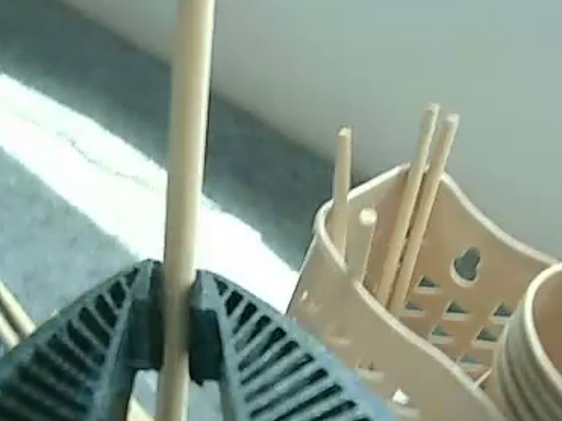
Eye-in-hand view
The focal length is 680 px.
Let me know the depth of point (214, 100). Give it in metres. Roughly 0.560 m.
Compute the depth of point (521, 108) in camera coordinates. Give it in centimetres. Depth: 45.4 cm.
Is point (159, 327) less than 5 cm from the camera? No.
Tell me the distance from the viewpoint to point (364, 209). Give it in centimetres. 26.7 cm, roughly.
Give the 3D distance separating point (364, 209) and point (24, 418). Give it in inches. Around 7.6 in.
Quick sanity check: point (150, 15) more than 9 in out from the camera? Yes.
